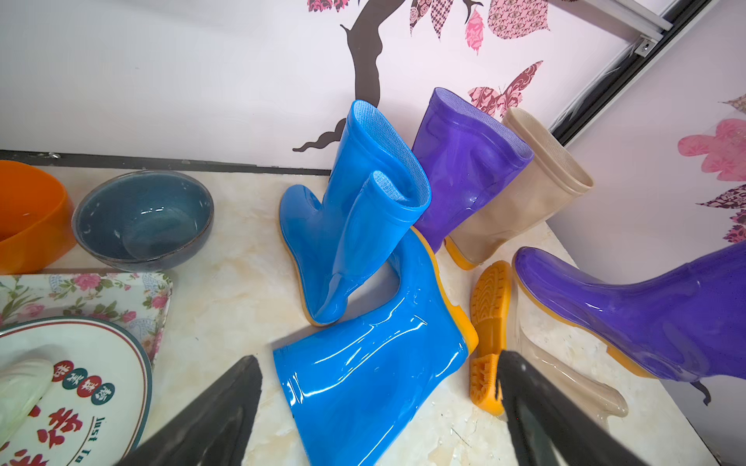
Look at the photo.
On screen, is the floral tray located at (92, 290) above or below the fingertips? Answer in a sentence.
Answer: The floral tray located at (92, 290) appears above the fingertips in the picture.
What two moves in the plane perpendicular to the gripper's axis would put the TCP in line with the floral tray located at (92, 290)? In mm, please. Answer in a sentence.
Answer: Go 346 mm left and 124 mm down.
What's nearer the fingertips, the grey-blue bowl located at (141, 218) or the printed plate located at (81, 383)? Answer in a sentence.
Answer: The printed plate is nearer.
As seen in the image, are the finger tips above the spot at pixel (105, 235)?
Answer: No.
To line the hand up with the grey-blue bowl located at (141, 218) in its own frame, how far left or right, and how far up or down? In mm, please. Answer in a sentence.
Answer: Go 329 mm left and 71 mm down.
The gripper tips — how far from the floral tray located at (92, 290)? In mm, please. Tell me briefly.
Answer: 412 mm away.
